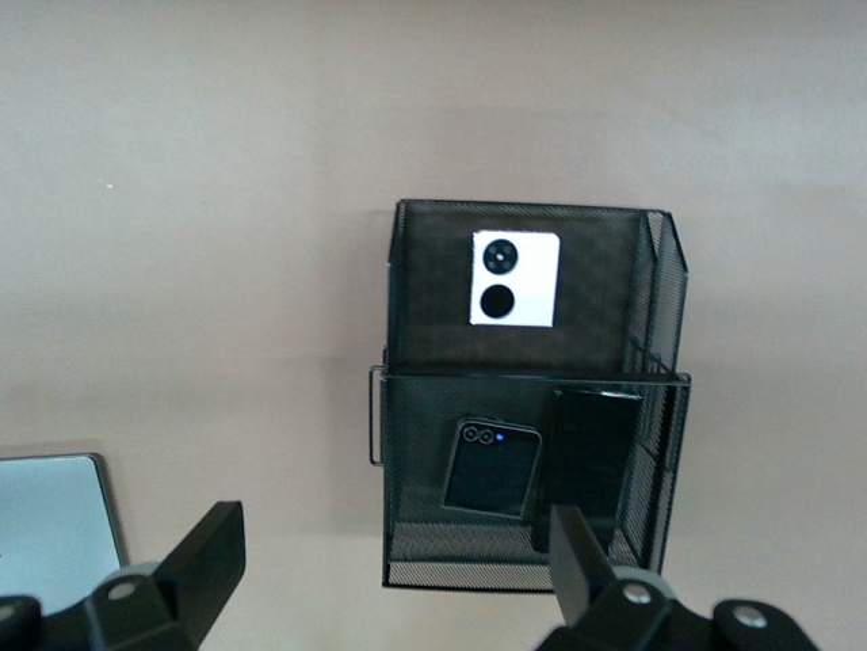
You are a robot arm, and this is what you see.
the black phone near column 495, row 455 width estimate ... 72 millimeters.
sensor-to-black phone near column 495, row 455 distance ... 443 millimeters.
